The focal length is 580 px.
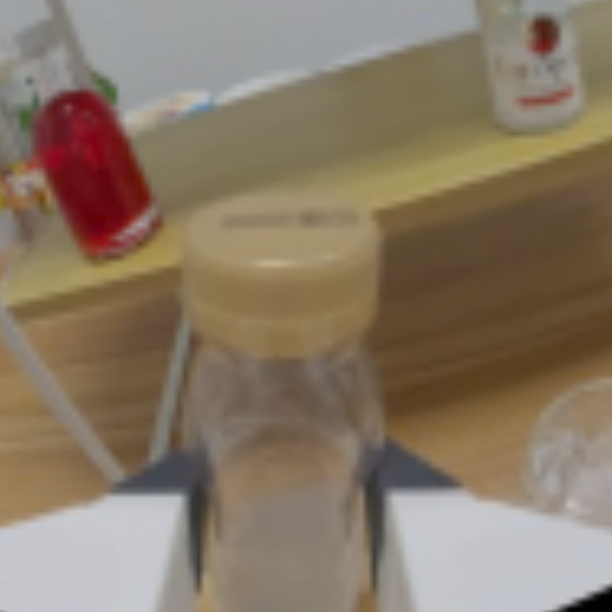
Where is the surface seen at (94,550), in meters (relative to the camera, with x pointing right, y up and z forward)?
(-0.032, -0.041, 0.081)

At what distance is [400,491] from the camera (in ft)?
0.34

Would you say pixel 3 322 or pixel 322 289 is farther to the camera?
pixel 3 322

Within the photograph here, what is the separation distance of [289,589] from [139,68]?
2085 millimetres

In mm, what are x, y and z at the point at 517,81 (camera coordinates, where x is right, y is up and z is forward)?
(80, 79, 188)

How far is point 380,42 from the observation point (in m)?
1.87

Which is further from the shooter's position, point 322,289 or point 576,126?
point 576,126

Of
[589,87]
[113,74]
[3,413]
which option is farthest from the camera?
[113,74]

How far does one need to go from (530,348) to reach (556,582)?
0.28m

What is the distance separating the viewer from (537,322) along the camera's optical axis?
344 millimetres

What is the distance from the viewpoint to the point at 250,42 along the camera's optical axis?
6.078 feet

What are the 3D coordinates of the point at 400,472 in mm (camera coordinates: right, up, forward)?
(19, -35, 113)

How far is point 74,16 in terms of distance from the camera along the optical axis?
1.75m

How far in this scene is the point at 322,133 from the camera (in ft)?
0.87

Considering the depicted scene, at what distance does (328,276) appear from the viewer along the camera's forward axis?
8.7cm

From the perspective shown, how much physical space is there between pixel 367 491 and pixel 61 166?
0.533 feet

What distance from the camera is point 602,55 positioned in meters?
0.24

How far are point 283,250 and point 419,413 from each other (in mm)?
254

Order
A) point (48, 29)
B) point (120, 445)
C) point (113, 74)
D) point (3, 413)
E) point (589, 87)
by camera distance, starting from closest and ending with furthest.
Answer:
point (48, 29) < point (589, 87) < point (120, 445) < point (3, 413) < point (113, 74)

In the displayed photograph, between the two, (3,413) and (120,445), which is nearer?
(120,445)

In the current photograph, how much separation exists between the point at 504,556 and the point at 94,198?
19.0cm

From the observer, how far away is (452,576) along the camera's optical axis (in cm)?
7.5

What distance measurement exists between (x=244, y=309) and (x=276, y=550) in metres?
0.06
